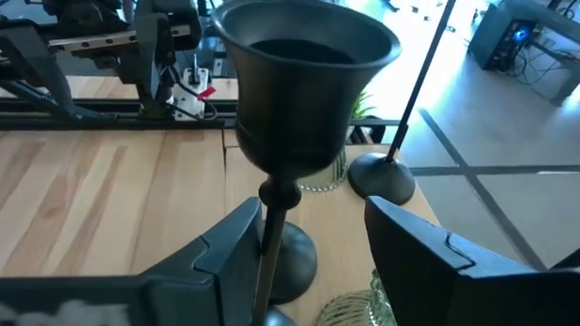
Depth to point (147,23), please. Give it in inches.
10.6
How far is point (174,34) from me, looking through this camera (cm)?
30.7
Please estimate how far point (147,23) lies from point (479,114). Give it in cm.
257.5
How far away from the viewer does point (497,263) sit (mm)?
62
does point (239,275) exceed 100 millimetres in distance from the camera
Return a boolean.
False
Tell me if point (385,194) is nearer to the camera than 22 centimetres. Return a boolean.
False
